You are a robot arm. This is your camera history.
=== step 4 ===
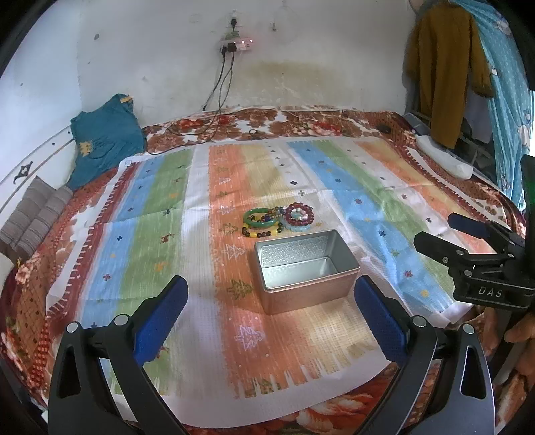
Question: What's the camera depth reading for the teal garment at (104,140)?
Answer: Around 25.9 in.

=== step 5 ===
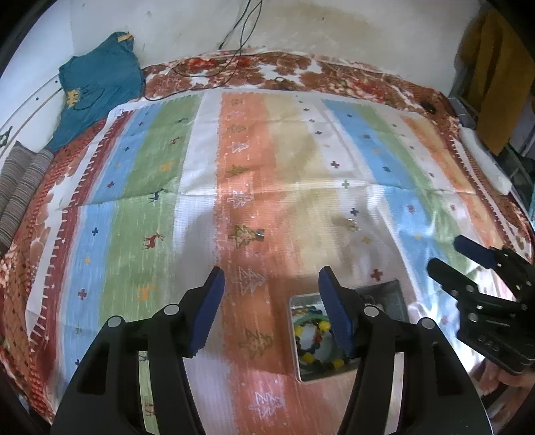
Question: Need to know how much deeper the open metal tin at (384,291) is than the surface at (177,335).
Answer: Around 6.3 in.

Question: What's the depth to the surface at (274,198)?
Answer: Around 13.1 in.

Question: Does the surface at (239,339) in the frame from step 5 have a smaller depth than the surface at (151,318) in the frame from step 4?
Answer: No.

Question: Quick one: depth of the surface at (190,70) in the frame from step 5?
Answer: Around 23.8 in.

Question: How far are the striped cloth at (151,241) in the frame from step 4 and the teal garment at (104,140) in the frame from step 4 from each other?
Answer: Around 28.0 in.

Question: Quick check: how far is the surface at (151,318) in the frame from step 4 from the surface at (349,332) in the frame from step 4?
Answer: Around 10.7 in.

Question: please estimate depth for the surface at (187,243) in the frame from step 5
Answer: Around 10.7 in.

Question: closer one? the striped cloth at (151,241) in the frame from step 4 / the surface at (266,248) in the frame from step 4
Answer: The surface at (266,248) in the frame from step 4.

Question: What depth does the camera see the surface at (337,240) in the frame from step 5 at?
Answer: Around 11.9 in.

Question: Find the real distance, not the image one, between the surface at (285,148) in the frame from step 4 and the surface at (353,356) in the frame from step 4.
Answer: Around 28.2 in.

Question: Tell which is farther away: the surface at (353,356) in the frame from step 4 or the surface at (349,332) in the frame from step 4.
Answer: The surface at (349,332) in the frame from step 4.

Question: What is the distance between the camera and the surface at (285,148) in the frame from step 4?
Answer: Around 29.9 in.

